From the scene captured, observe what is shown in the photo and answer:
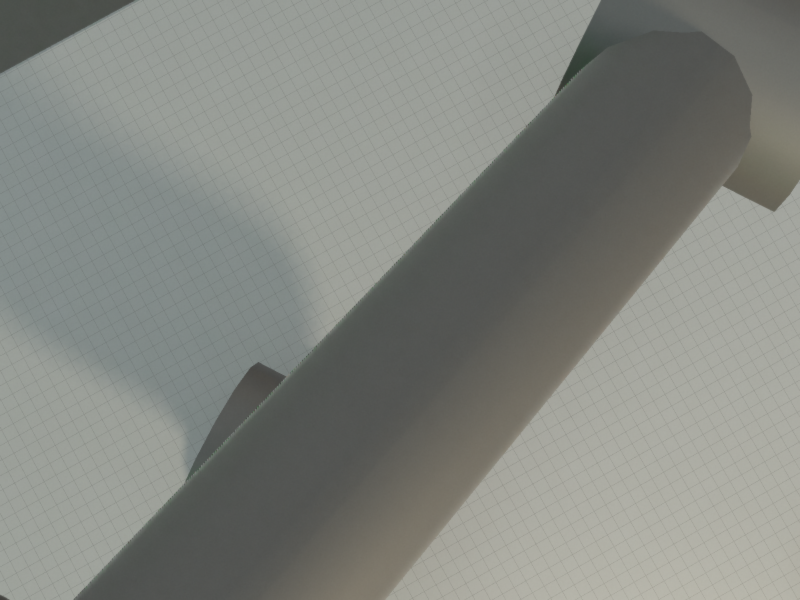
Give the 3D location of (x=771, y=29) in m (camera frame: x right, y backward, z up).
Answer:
(0.143, -0.654, 0.104)

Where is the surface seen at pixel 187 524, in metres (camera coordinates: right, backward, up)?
(-0.063, -0.504, -0.067)

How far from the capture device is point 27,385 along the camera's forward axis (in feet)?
3.407

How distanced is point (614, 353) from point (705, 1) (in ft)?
1.345

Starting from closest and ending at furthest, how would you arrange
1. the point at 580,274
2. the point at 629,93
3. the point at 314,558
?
1. the point at 314,558
2. the point at 580,274
3. the point at 629,93

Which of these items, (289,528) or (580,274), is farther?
(580,274)

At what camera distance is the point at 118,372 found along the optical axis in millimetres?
1039

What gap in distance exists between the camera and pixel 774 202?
68.6 centimetres

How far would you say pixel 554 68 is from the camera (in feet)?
3.463

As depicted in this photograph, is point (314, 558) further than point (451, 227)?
No

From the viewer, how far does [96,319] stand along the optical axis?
3.419 ft

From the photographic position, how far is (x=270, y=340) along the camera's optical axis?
104.0 cm

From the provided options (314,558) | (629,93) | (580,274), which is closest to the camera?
(314,558)

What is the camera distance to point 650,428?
40.65 inches

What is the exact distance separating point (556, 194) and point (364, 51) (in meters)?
0.484

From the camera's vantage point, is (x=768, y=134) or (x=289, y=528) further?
(x=768, y=134)

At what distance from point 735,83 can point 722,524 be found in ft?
1.442

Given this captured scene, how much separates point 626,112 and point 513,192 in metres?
0.060

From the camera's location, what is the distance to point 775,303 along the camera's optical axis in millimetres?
1040

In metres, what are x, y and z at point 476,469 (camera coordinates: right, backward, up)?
(0.025, -0.554, -0.055)

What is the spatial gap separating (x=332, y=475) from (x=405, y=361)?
4.9 centimetres

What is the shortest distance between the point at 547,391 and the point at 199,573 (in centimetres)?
15.2

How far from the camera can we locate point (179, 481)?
1.032m
